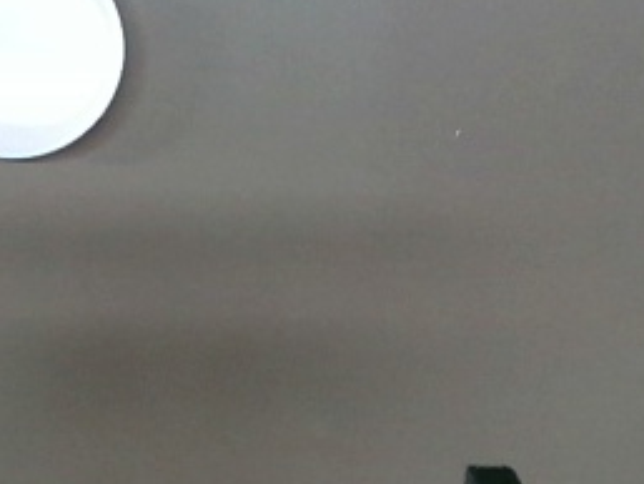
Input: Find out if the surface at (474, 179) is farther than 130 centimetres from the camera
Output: no
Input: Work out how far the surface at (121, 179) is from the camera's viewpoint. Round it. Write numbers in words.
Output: fifty-seven centimetres
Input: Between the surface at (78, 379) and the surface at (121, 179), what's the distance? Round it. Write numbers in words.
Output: thirteen centimetres
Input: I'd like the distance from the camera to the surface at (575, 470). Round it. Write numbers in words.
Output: sixty-five centimetres
